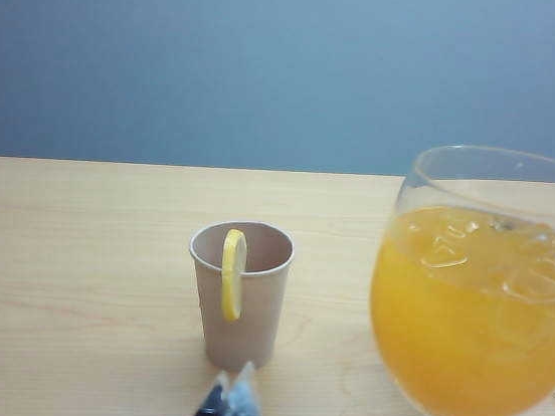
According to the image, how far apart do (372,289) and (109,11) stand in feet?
1.99

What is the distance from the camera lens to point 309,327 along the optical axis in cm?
38.5

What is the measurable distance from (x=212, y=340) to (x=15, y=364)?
0.477 ft

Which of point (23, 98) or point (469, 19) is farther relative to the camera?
point (23, 98)

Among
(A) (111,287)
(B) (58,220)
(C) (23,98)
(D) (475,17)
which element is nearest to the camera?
(A) (111,287)

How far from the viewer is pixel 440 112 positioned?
0.70m

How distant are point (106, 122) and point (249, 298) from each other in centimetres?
51.3

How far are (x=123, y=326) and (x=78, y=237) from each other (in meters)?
0.17

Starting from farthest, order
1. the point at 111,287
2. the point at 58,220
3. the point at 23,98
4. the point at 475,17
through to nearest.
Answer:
1. the point at 23,98
2. the point at 475,17
3. the point at 58,220
4. the point at 111,287

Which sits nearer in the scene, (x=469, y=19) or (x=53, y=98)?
(x=469, y=19)

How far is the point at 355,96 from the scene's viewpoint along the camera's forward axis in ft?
2.26

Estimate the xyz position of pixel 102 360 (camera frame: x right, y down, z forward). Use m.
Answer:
(-0.131, 0.114, 0.336)

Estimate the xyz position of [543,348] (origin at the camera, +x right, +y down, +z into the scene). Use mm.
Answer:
(85, 45, 147)

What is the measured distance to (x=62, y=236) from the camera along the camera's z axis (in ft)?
1.64

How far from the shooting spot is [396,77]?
677mm

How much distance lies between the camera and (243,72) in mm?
671

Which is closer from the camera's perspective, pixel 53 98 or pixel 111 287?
pixel 111 287

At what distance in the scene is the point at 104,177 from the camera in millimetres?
667

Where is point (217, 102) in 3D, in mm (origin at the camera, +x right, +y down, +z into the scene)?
(-90, -158, 690)

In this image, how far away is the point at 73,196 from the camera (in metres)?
0.60

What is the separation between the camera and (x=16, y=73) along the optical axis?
0.67 metres

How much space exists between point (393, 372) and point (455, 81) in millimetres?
605

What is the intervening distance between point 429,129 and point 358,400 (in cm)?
50.3
